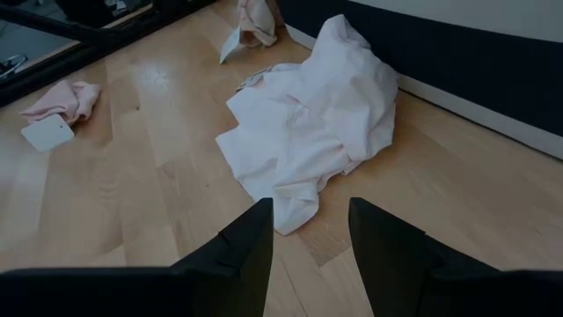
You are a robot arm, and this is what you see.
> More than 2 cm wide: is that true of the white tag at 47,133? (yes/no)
Yes
